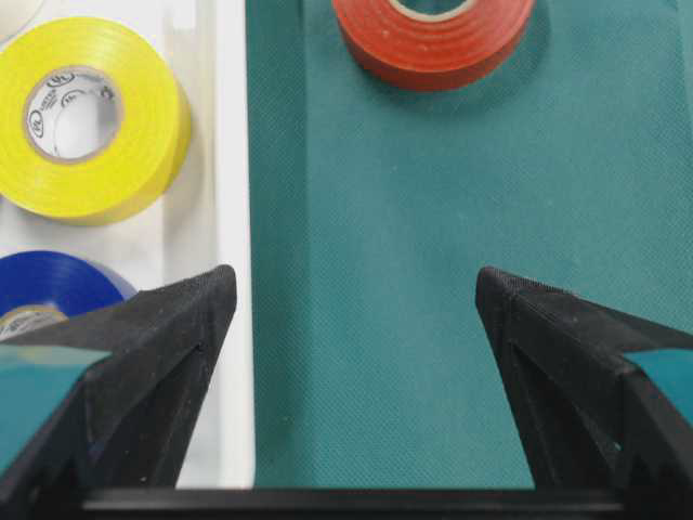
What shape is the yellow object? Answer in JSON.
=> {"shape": "ring"}
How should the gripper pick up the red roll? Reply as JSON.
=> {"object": "red roll", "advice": "Close the fingers gently on opposite sides of its outer rim, then lift straight up."}
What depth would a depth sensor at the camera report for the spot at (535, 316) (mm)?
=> Somewhere near 123 mm.
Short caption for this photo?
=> Gripper above colourful tape rolls
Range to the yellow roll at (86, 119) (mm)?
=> The yellow roll at (86, 119) sits about 265 mm away.
